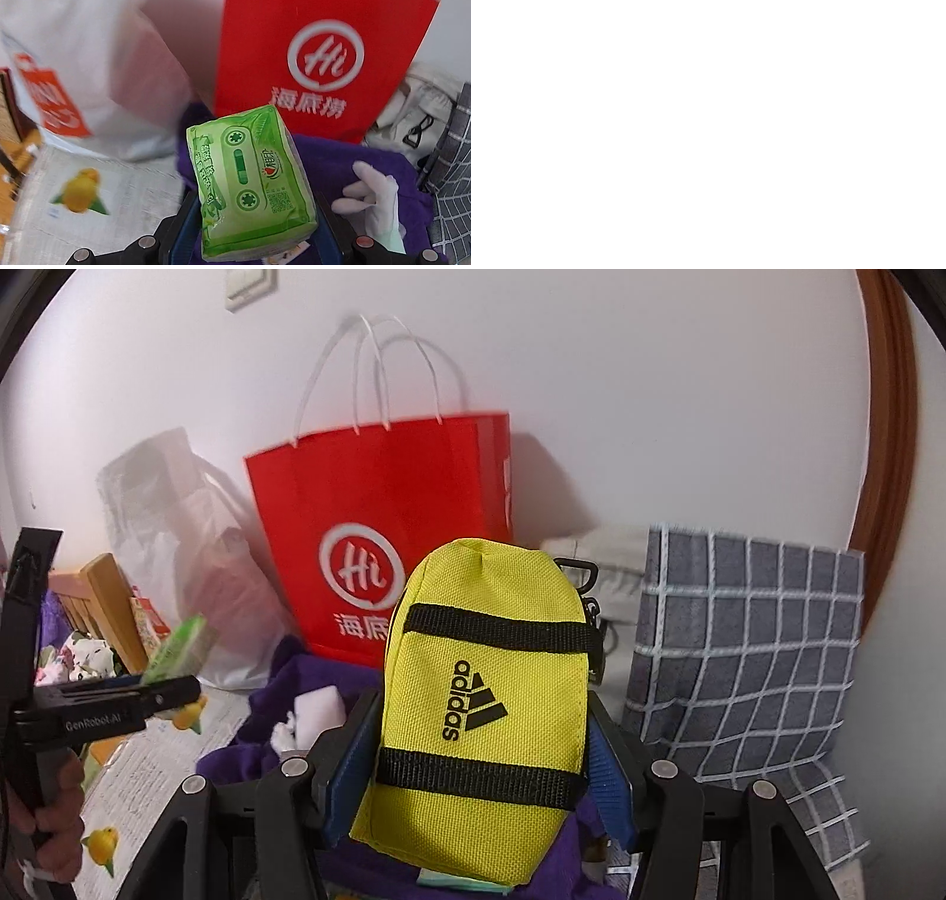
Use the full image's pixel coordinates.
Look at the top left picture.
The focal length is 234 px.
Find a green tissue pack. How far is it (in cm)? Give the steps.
Pixel: (252, 181)
Edge pixels: (200, 199), (304, 170)
Size in pixels = √((304 − 200)² + (199 − 170)²) = 108 px
Real size ≈ 5.0 cm
Distance = focal length × real size ÷ size in pixels = 234 × 5.0 ÷ 108 = 10.8 cm
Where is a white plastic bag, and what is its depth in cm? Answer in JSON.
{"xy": [81, 25], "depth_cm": 11.8}
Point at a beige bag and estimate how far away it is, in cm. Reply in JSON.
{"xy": [423, 109], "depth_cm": 29.7}
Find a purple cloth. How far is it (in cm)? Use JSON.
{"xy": [408, 175], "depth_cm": 30.8}
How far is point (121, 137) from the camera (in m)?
0.223
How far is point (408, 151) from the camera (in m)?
0.333
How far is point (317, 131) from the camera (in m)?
0.316
